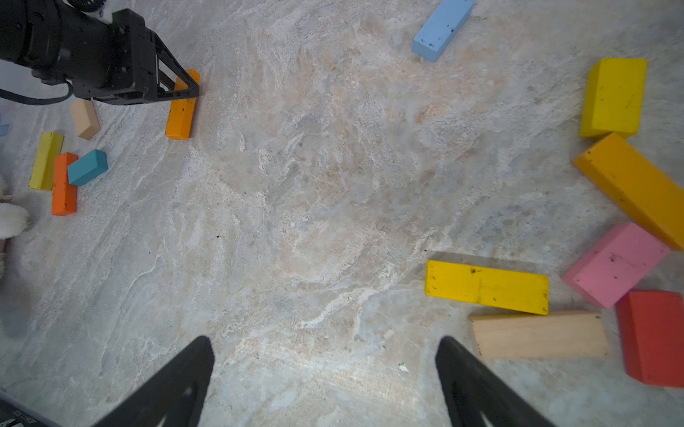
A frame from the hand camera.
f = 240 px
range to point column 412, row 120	25.9 centimeters
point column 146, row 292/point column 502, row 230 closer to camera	point column 502, row 230
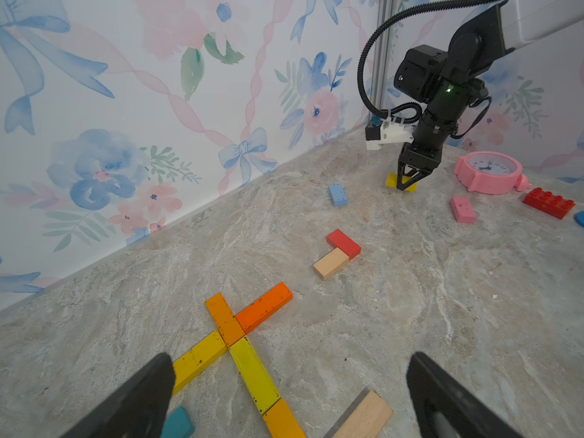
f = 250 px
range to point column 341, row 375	31.1 centimeters
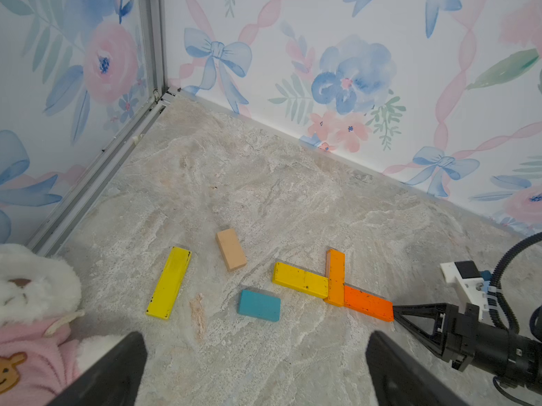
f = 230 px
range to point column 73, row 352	21.3 centimeters
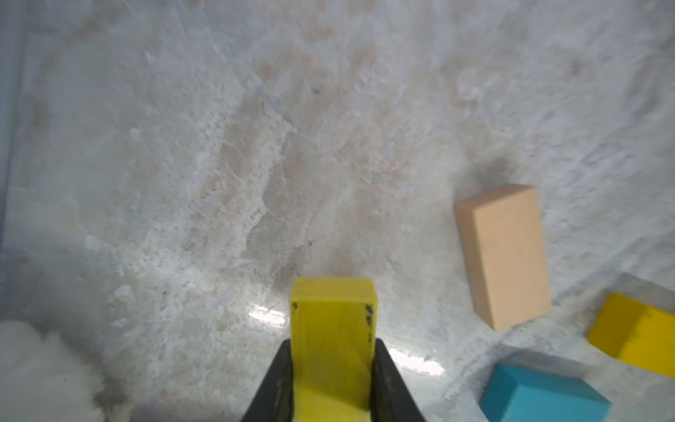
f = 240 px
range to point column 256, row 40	9.4 centimeters
